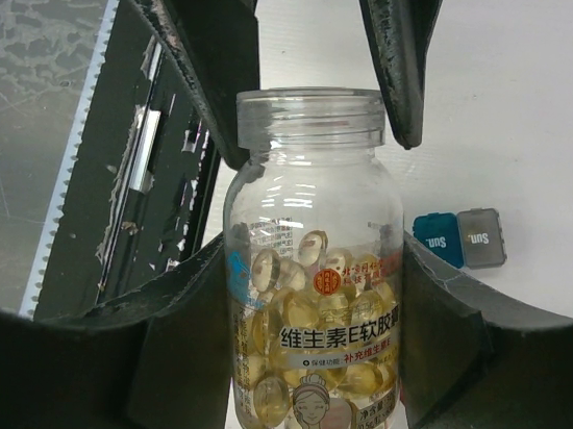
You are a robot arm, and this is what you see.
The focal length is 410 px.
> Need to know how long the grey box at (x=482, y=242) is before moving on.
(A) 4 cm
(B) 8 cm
(A) 4 cm
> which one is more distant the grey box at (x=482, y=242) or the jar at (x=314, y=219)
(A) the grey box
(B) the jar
(A) the grey box
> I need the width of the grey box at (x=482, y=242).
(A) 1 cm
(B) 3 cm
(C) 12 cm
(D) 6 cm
(B) 3 cm
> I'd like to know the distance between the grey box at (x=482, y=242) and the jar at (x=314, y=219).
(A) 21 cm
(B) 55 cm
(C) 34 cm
(A) 21 cm
